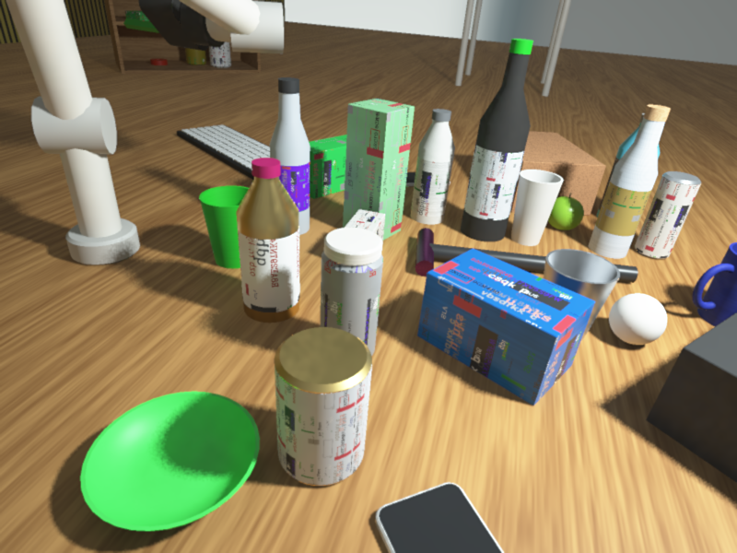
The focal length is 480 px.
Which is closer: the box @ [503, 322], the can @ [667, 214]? the box
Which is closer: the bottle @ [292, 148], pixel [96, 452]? pixel [96, 452]
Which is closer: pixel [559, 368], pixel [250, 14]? pixel [559, 368]
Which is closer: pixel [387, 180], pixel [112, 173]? pixel [387, 180]
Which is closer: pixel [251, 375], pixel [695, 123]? pixel [251, 375]
